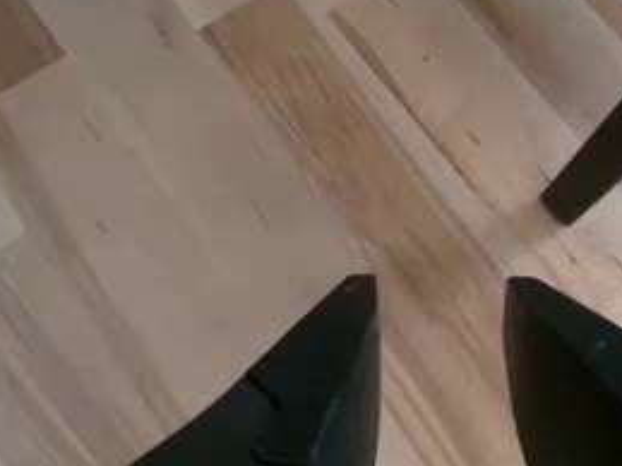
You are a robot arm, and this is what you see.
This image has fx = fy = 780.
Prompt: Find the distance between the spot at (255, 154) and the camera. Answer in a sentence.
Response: The spot at (255, 154) is at a depth of 28.3 centimeters.

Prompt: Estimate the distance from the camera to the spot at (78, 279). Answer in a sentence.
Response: The distance from the camera to the spot at (78, 279) comes out to 27.0 centimeters.

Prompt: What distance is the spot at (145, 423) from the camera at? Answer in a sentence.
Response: The range from the camera to the spot at (145, 423) is 25.9 centimeters.

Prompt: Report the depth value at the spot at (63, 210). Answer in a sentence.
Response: From the lens, the spot at (63, 210) is about 27.6 centimeters away.

